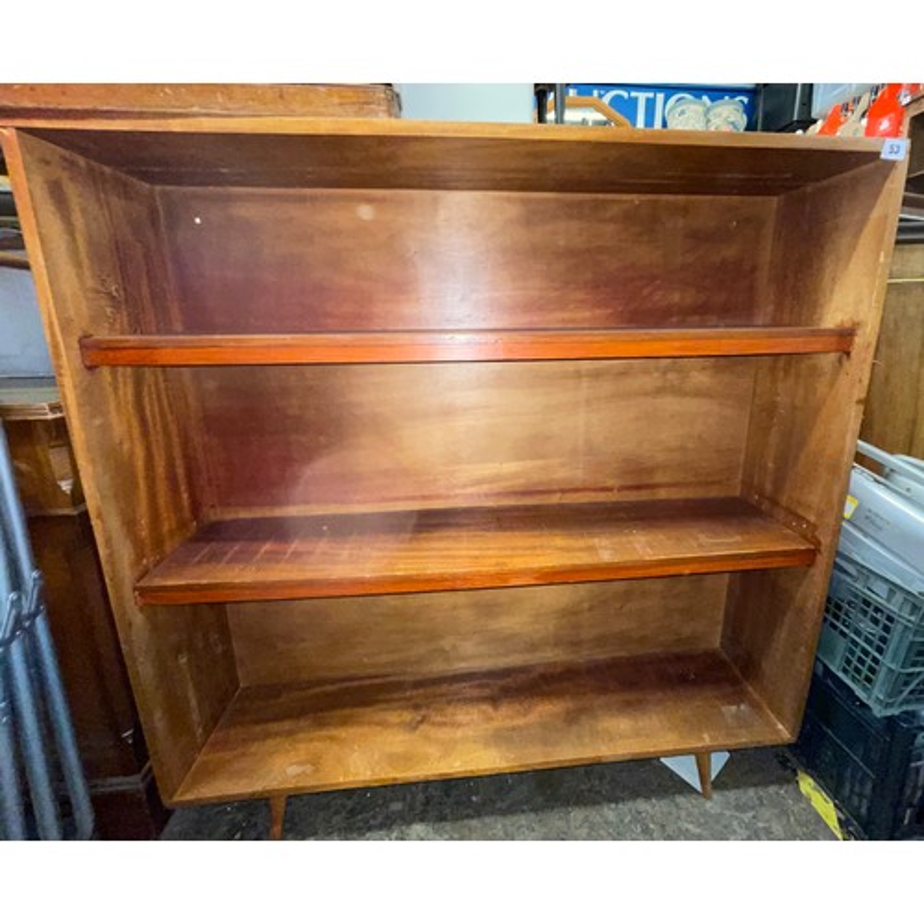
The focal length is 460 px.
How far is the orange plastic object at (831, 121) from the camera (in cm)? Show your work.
Edge pixels: (842, 103), (820, 135)
Real span ≈ 9.8 cm
Span in pixels = √((842 − 820)² + (135 − 103)²) = 39 px
Depth = focal length × real span ÷ span in pixels = 460 × 9.8 ÷ 39 = 115.6 cm
